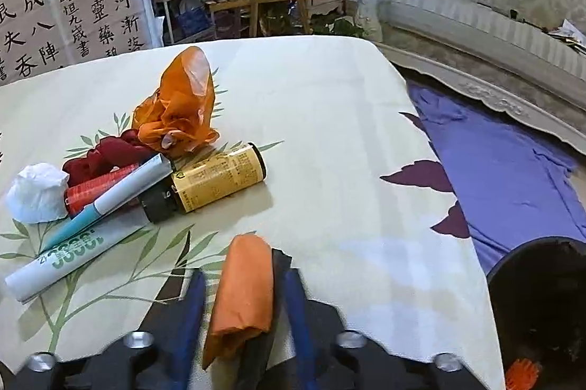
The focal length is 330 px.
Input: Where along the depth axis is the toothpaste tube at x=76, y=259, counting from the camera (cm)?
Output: 15.8 centimetres
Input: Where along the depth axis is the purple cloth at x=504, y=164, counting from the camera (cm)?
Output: 100.6 centimetres
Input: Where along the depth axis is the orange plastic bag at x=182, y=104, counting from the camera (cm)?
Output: 18.0 centimetres
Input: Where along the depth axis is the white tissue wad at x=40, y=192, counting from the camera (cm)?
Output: 17.4 centimetres
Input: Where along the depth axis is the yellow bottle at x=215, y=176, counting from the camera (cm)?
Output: 17.6 centimetres
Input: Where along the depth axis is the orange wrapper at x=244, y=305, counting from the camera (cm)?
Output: 10.8 centimetres
